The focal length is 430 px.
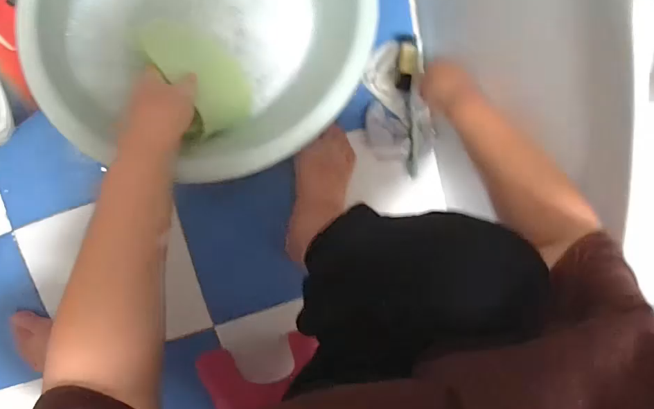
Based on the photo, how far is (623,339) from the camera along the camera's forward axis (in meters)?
0.176

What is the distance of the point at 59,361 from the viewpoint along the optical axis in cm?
24.7

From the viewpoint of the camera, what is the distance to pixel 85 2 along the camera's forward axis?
0.411m

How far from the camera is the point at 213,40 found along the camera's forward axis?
1.638 ft

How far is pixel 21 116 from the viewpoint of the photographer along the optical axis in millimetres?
415

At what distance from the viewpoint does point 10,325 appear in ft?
1.685

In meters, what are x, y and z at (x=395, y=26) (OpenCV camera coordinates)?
(0.108, -0.288, 0.641)

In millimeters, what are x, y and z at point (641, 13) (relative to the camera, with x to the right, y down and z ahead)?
(274, -178, 274)

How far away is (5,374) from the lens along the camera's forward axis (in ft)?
1.747

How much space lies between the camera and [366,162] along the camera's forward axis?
2.171ft

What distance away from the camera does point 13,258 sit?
49.5cm
